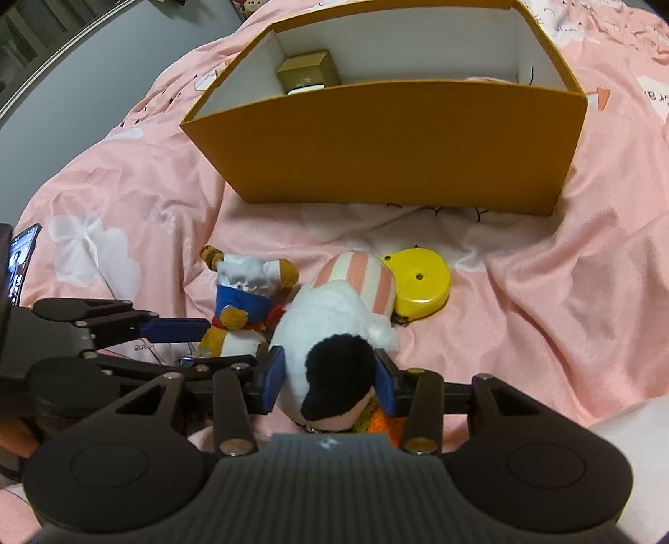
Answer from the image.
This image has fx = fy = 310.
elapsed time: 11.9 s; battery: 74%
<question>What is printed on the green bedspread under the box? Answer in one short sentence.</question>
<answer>The bedspread is pink, not green, and it has white cloud-like shapes on it.</answer>
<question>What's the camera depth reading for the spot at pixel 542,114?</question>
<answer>0.129m</answer>
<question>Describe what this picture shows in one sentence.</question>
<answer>A black gripper with blue pads is closed around a white plush toy with a black patch on a pink bedspread, with another small plush toy, a round yellow object and an open mustard-yellow box nearby.</answer>
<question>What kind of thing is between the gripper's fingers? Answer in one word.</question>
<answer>Toy</answer>
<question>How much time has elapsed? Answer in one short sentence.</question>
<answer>The elapsed time is 11.9 s.</answer>
